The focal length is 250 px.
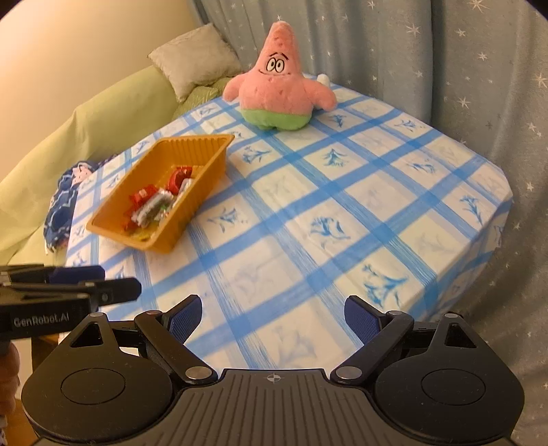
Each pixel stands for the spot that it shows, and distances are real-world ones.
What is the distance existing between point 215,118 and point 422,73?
0.548 metres

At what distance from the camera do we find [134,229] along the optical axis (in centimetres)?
44.1

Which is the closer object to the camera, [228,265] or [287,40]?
[228,265]

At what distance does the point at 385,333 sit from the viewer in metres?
0.075

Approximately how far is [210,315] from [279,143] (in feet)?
1.199

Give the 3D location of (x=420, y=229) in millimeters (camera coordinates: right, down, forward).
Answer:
(207, -11, 319)

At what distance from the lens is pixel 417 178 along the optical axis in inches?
14.91

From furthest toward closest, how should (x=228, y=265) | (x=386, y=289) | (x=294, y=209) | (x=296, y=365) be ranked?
(x=294, y=209)
(x=228, y=265)
(x=386, y=289)
(x=296, y=365)

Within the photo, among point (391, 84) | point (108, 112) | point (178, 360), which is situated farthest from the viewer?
point (108, 112)

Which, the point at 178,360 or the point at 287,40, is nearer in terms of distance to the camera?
the point at 178,360

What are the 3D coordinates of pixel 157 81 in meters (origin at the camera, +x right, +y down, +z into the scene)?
(-0.675, -0.910, 1.182)

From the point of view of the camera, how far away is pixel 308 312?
0.949 feet

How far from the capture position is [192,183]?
0.384 m

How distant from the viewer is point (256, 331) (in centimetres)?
28.8

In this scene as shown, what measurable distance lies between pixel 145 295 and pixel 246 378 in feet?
1.162

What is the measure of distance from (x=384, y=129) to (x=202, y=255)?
447 millimetres

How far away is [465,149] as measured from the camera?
403 mm

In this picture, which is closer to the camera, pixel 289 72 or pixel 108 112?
pixel 289 72

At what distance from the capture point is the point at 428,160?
399 mm

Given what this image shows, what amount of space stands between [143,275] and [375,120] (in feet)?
1.858

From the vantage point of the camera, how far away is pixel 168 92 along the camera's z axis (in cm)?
123.7

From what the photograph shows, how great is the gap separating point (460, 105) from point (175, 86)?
4.288 ft

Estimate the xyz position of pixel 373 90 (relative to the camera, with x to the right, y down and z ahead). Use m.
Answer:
(0.332, -0.483, 0.700)
